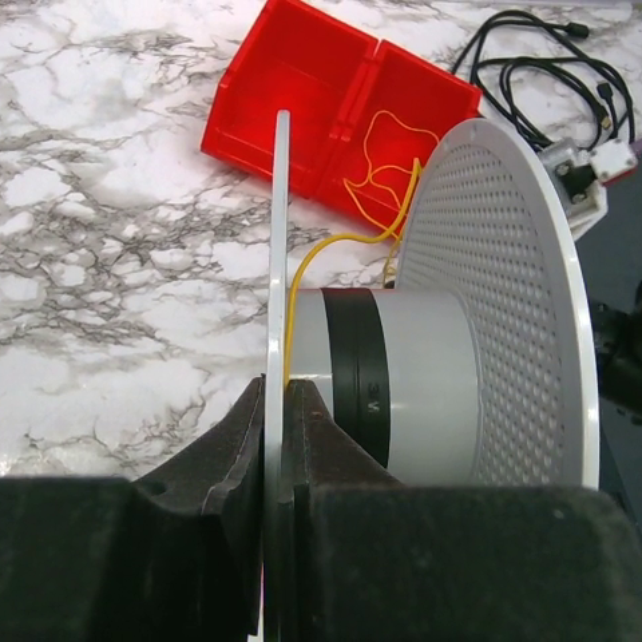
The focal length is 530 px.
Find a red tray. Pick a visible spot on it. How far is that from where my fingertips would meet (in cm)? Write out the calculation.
Where the fingertips would meet: at (284, 393), depth ≈ 14.9 cm
Red tray: at (305, 63), depth ≈ 58.8 cm
Forward = object depth - fingertip depth = 58.8 - 14.9 = 43.9 cm
Right of the fingertips ≈ 0.5 cm
Down from the fingertips ≈ -31.7 cm
Distance = sqrt(forward^2 + right^2 + down^2) = sqrt(43.9^2 + 0.5^2 + (-31.7)^2) = 54.2 cm
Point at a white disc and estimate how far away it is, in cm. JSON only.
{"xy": [488, 241], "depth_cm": 15.7}
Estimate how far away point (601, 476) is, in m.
0.50
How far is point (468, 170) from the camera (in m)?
0.17
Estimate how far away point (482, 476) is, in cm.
15.6
